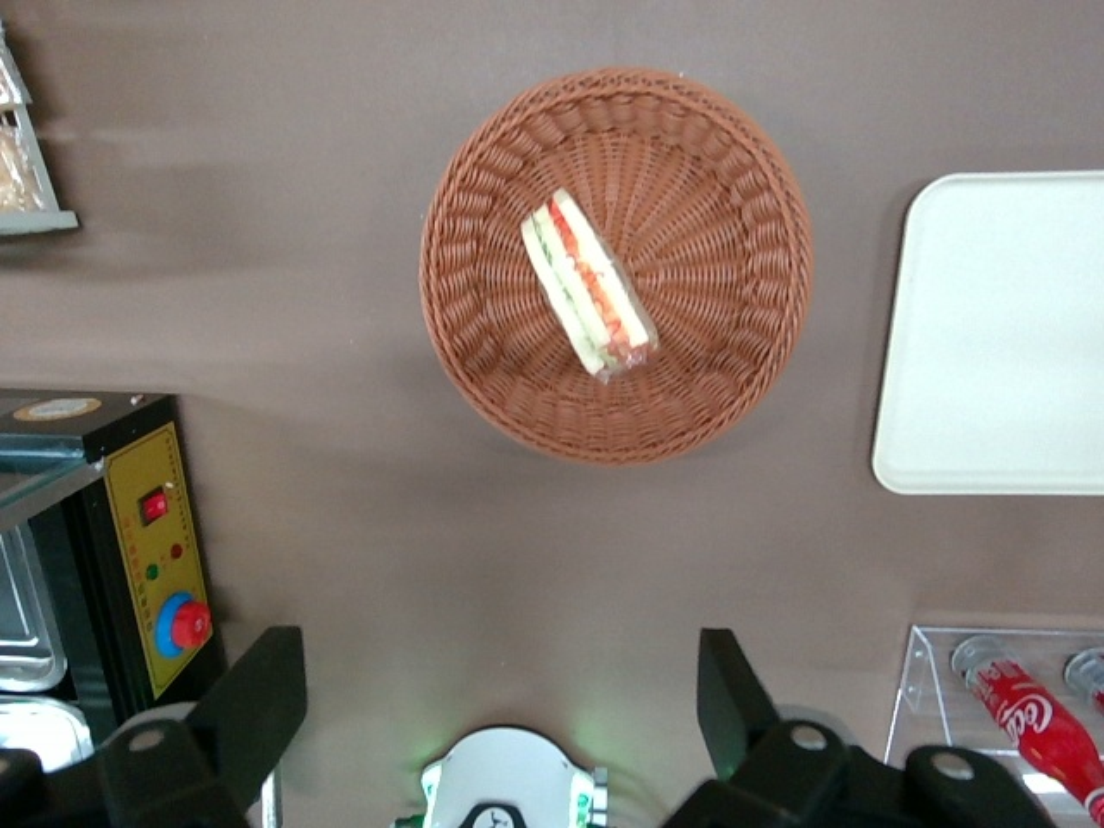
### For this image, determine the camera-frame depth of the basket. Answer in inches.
about 21.5 inches

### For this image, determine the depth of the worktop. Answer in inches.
about 25.3 inches

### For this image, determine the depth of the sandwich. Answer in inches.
about 18.2 inches

